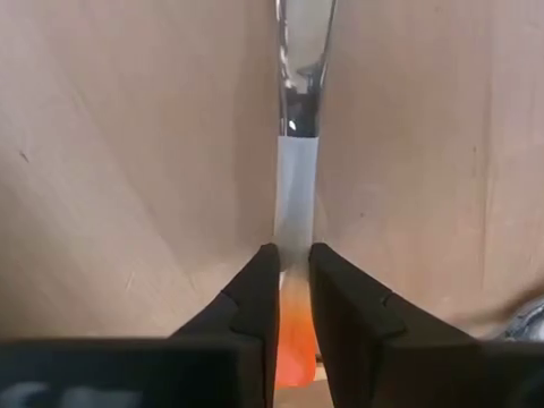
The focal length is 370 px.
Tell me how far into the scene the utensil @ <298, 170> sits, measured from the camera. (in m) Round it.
0.09 m.
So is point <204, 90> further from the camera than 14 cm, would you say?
No.
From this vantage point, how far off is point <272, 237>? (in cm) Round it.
11 cm.
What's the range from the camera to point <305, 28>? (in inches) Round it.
3 in.
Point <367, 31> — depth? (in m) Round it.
0.08 m.
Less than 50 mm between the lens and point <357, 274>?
No.
